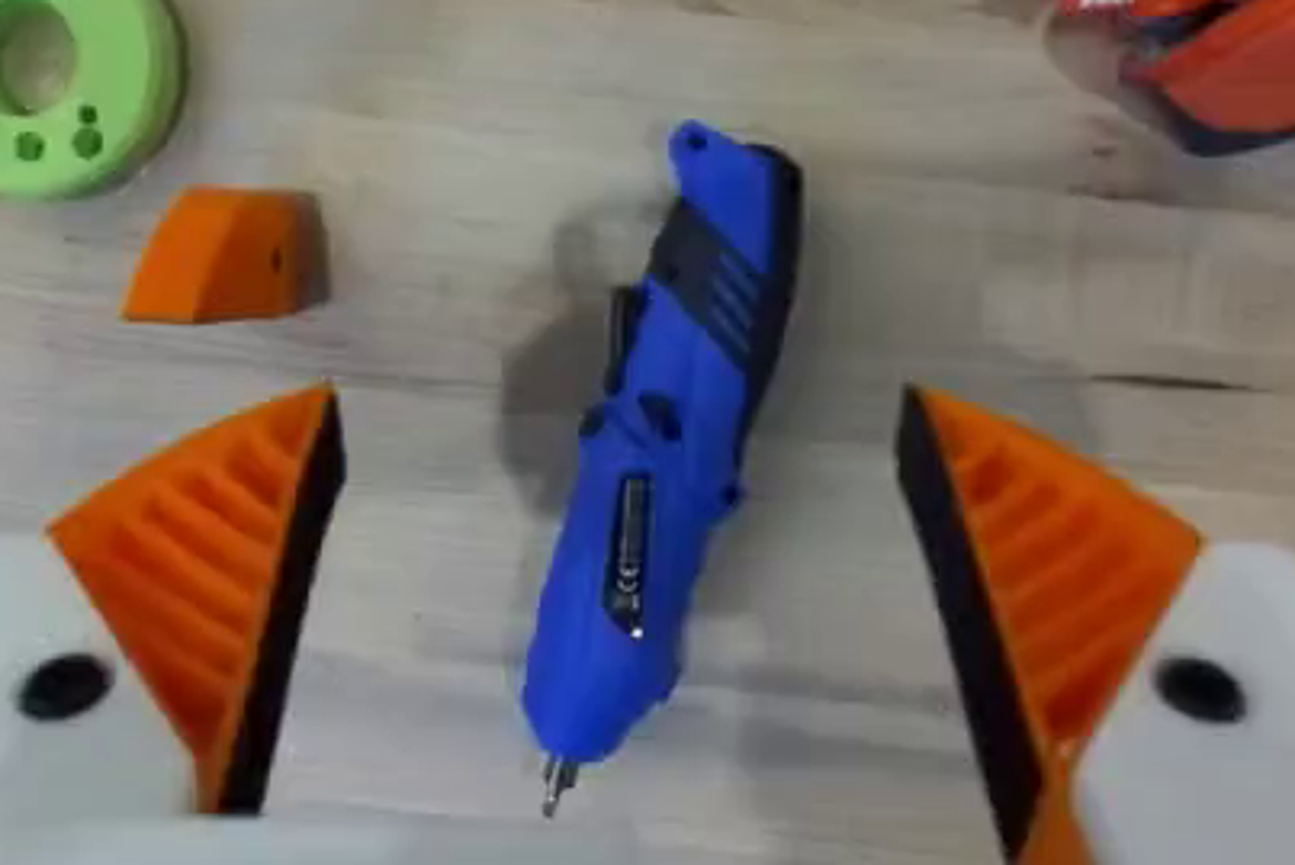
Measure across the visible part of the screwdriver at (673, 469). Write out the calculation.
True span ≈ 5.2 cm
Opposite edges: (580, 443), (741, 488)
Span in pixels = √((741 − 580)² + (488 − 443)²) = 167 px
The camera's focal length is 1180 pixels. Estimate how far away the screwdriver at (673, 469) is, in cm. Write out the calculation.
Distance from the camera = focal length × true span / span in pixels = 1180 × 5.2 / 167 = 36.7 cm
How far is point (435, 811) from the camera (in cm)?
41.0
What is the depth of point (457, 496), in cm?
40.0
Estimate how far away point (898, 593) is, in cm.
39.9
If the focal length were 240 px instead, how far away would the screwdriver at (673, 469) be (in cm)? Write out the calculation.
Distance from the camera = focal length × true span / span in pixels = 240 × 5.2 / 167 = 7.5 cm
